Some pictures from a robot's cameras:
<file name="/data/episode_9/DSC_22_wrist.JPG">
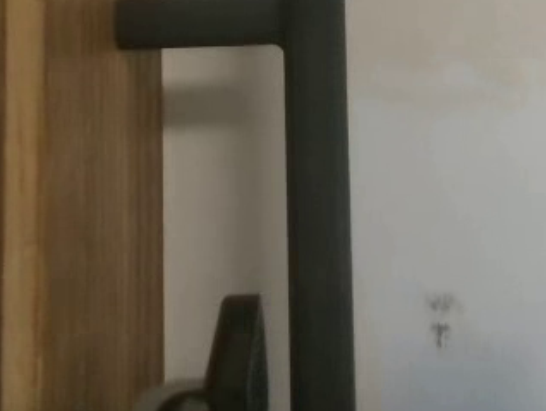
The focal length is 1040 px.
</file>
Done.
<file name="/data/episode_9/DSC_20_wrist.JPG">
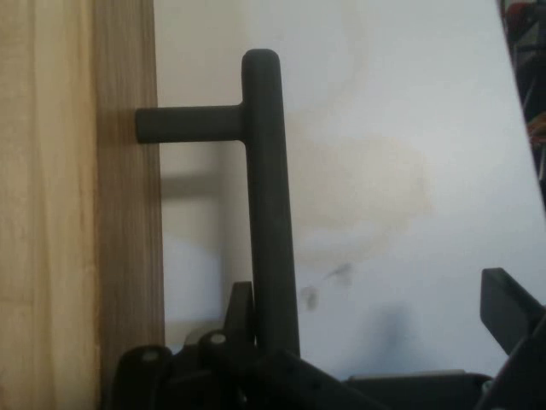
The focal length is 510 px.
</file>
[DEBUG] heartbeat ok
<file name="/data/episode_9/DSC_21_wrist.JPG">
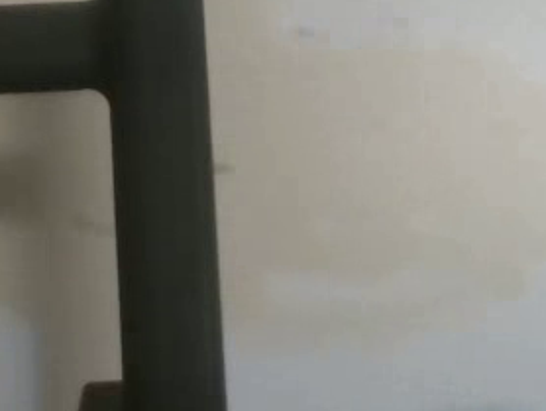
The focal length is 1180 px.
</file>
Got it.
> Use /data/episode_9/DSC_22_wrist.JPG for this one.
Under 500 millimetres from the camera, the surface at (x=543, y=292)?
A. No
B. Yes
B. Yes
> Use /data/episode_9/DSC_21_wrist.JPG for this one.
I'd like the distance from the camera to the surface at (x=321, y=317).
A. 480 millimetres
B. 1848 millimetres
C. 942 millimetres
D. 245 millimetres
D. 245 millimetres
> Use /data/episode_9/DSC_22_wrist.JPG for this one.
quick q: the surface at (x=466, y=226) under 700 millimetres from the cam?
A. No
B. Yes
B. Yes
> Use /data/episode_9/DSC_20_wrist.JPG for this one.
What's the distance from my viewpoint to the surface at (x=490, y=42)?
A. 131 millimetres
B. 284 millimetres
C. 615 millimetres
B. 284 millimetres
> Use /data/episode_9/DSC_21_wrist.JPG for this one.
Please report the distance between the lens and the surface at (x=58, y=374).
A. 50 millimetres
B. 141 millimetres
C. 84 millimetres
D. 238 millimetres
D. 238 millimetres
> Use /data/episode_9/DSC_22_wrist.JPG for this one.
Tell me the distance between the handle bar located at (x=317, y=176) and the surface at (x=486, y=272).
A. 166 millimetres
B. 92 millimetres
B. 92 millimetres
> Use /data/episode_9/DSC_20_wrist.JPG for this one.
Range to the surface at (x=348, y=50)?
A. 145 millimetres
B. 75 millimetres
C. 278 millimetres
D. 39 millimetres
C. 278 millimetres
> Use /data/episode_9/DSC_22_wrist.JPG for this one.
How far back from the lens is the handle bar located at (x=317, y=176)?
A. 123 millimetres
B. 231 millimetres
B. 231 millimetres
